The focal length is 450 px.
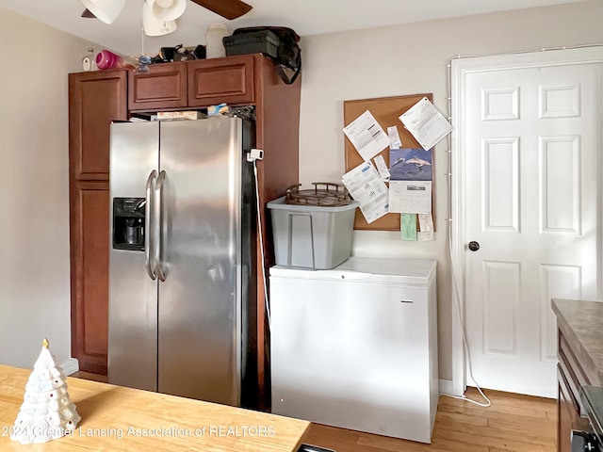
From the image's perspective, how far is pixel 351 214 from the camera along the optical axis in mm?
2852

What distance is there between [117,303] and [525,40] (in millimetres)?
2865

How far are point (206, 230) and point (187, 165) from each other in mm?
375

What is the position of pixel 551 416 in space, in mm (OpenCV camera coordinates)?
(1423, 1085, 2541)

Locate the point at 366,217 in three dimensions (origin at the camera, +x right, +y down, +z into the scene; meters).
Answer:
(0.43, -0.06, 2.96)

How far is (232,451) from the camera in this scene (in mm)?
929

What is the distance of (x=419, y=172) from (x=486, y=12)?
1.01 meters

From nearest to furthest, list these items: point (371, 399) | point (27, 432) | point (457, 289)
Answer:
point (27, 432)
point (371, 399)
point (457, 289)

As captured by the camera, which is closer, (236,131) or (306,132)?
(236,131)

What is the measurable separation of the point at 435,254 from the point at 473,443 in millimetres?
1086

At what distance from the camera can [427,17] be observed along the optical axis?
8.96 feet

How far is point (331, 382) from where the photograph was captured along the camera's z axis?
2.46 m

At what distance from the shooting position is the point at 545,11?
2.57 m

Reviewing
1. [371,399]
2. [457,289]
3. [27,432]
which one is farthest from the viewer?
[457,289]

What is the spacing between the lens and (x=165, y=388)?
2.58m

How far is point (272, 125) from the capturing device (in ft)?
8.79

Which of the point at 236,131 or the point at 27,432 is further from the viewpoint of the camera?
the point at 236,131

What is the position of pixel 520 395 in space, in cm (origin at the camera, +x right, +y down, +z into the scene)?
(137, 106, 279)

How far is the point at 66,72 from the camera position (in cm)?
304

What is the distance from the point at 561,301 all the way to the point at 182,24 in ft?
8.49

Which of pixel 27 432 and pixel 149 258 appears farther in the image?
pixel 149 258

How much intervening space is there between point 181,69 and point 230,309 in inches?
58.4

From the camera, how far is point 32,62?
2.81 m
